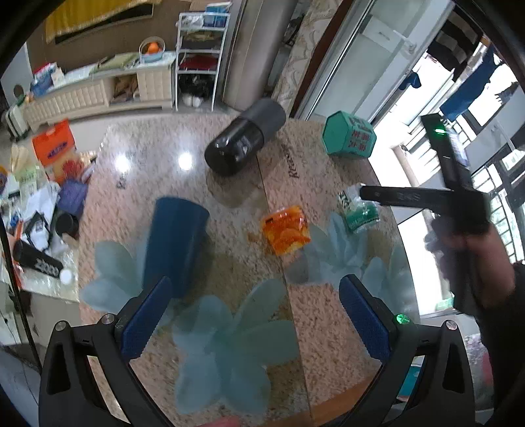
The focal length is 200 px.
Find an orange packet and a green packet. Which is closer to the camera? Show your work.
Orange packet: pixel (285, 230), depth ~ 26.6 cm
Green packet: pixel (357, 210), depth ~ 33.0 cm
Compare the depths: 26.6 < 33.0
Closer: orange packet
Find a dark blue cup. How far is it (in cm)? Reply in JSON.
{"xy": [175, 239], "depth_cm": 21.9}
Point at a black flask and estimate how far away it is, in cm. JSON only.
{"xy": [246, 141], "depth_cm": 30.7}
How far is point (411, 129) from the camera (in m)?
1.792
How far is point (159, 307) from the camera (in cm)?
9.5
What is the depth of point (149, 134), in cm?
34.9
